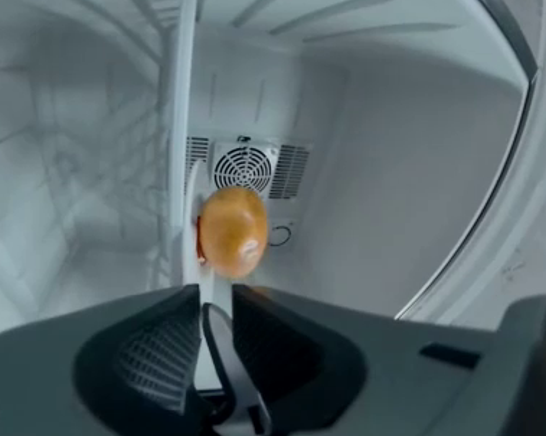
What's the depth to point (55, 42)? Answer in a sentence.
That's 4.1 inches.
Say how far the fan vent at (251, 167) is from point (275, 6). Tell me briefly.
roughly 7.9 inches
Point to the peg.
I'd need a view that shows the peg, and this one doesn't.
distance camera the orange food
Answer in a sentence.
The orange food sits about 6.1 inches away.
